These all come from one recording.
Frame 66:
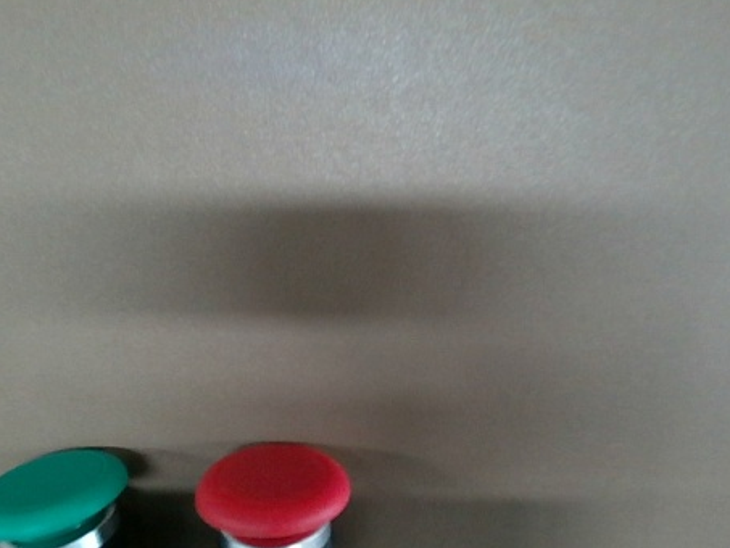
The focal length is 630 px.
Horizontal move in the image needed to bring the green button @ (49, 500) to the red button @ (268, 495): right.
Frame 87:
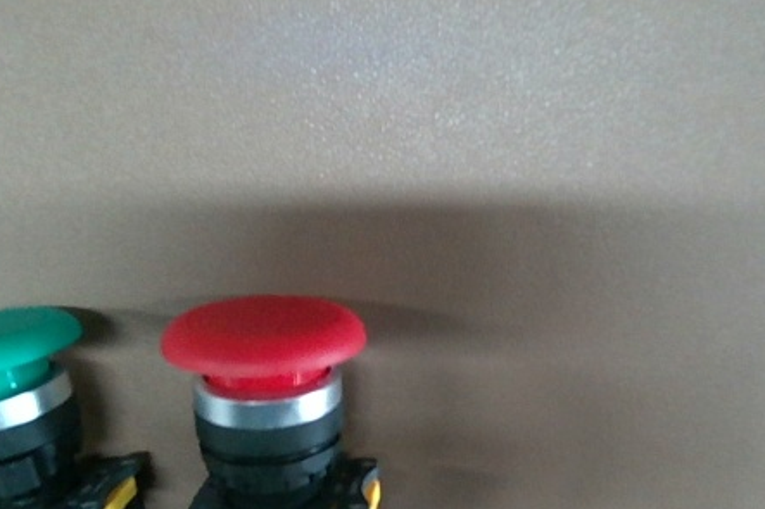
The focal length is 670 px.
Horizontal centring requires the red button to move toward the right.
